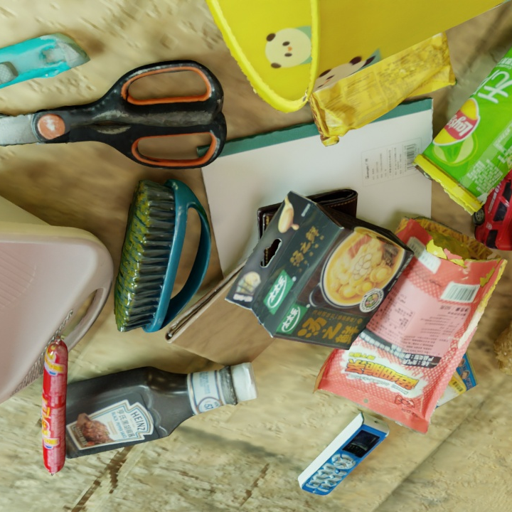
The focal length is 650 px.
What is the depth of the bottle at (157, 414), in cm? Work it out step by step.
Edge pixels: (65, 421), (253, 381)
True size ≈ 18.4 cm
Size in the image = √((253 - 65)² + (421 - 381)²) = 192 px
Depth = focal length × true size / size in the image = 650 × 18.4 / 192 = 62.3 cm
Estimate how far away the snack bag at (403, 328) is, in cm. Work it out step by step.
Edge pixels: (458, 233), (369, 410)
True size ≈ 19.3 cm
Size in the image = √((458 - 369)² + (410 - 233)²) = 198 px
Depth = focal length × true size / size in the image = 650 × 19.3 / 198 = 63.4 cm
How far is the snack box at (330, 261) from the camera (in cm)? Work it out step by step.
Edge pixels: (355, 216), (277, 338)
True size ≈ 12.5 cm
Size in the image = √((355 - 277)² + (338 - 216)²) = 145 px
Depth = focal length × true size / size in the image = 650 × 12.5 / 145 = 56.0 cm
